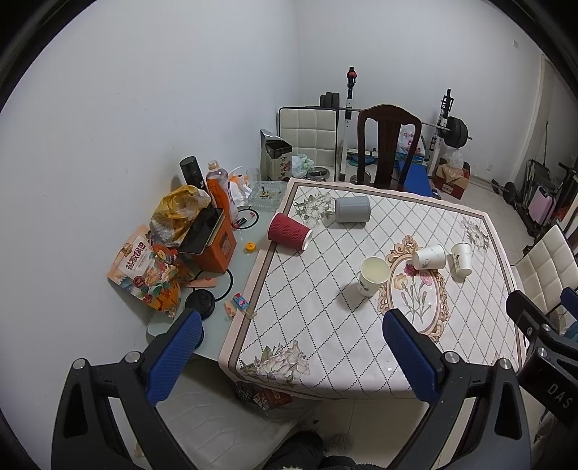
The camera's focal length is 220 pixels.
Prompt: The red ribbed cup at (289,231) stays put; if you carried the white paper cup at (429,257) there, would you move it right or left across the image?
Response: Left

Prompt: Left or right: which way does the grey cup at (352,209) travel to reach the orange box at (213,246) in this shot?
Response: Left

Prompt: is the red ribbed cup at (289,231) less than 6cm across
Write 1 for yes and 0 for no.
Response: 0

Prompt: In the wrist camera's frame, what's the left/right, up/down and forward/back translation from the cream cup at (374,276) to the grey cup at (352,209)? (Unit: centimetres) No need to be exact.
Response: Left 0cm, up 18cm and forward 18cm

